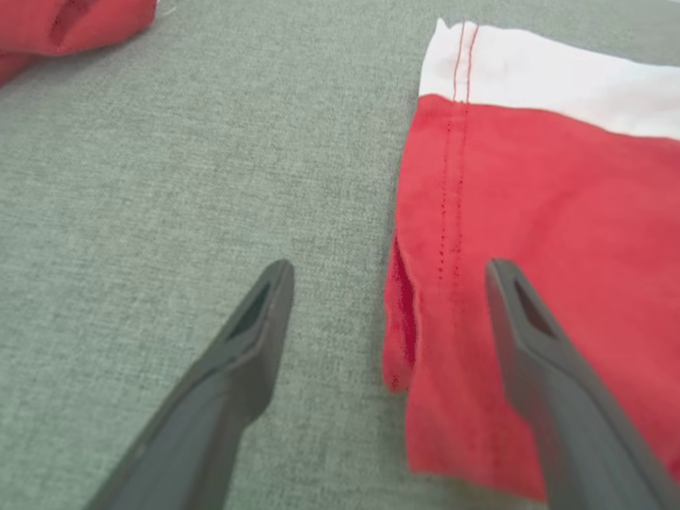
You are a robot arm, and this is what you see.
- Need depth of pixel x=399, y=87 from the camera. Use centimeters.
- It's about 19.8 cm away.
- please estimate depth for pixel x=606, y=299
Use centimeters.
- About 12.5 cm from the camera.
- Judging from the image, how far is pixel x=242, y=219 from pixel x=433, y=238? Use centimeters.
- That's roughly 6.0 cm.
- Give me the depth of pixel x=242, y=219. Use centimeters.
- That's 15.4 cm.
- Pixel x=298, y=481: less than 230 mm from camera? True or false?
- true
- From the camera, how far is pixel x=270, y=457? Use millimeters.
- I'd say 114 mm.
